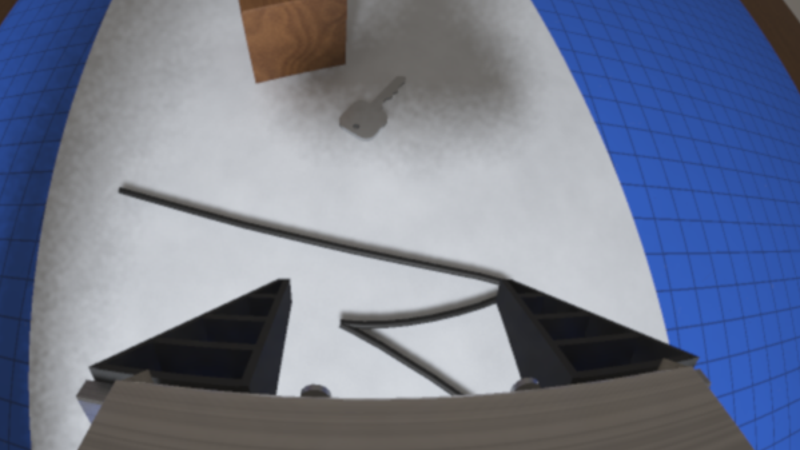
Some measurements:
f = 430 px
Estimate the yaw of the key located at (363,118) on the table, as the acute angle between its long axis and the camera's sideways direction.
Approx. 57 deg.
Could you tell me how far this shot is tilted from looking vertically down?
Approx. 25 deg.
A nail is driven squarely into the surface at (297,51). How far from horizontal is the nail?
Approx. 0 deg.
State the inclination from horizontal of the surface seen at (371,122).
Approx. 0 deg.
